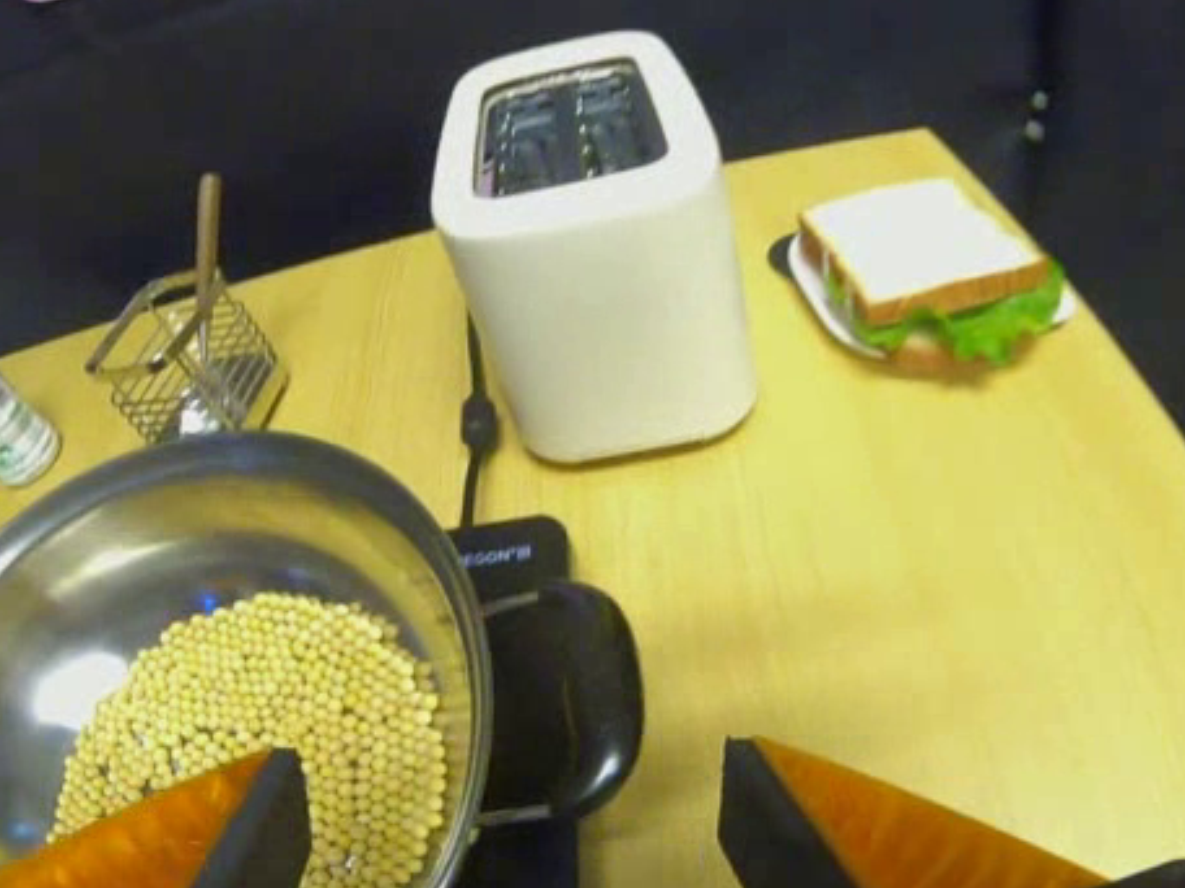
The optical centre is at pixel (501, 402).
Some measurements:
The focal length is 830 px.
(1) Taking the camera as the origin, where is the sandwich? Express it as x, y, z in inches along x forward, y left, z up.
Solution: 14.0, -8.3, 2.5
(2) pos of the white toaster relative to cam, x forward, y left, z up, in inches
Solution: 13.4, -1.4, 4.4
